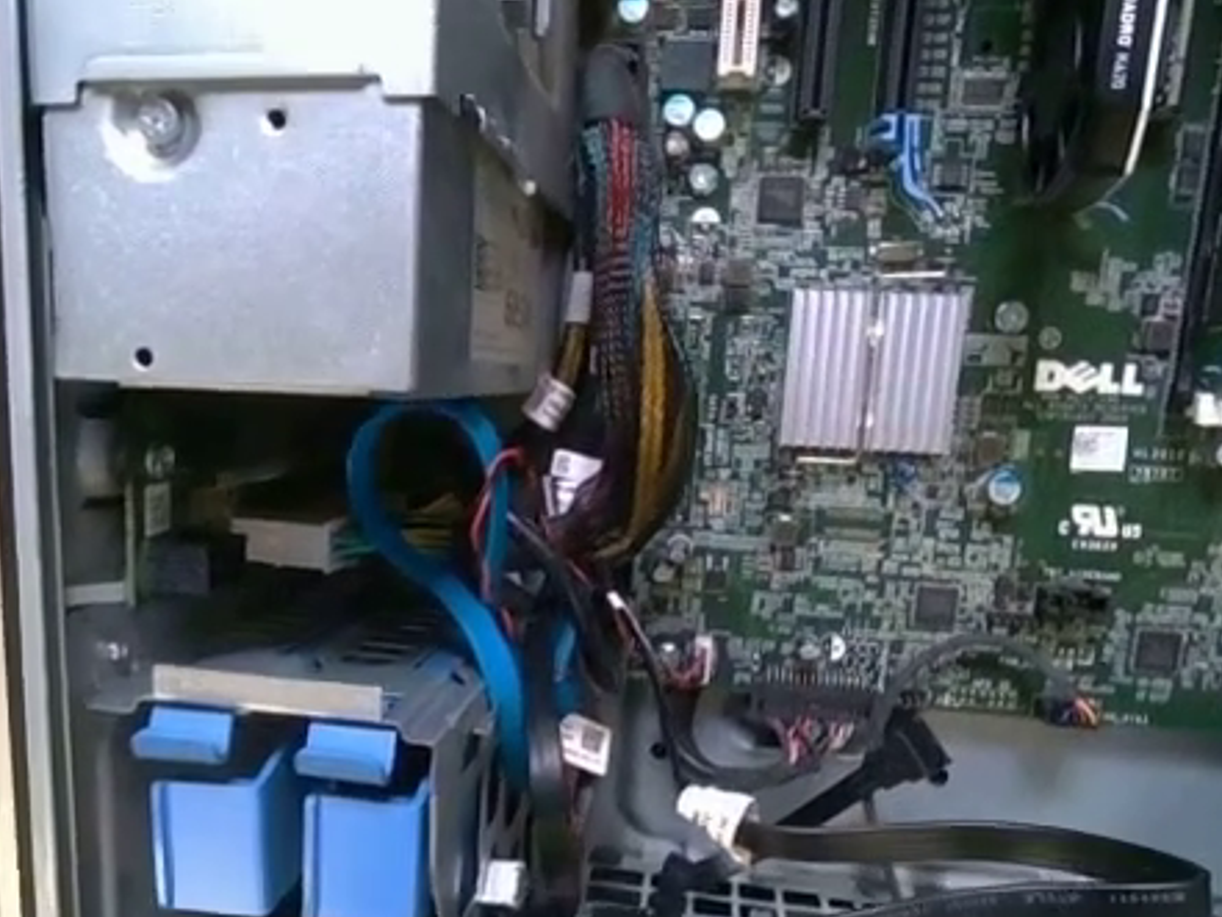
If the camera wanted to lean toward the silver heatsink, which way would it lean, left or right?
right
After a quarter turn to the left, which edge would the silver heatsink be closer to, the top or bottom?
top
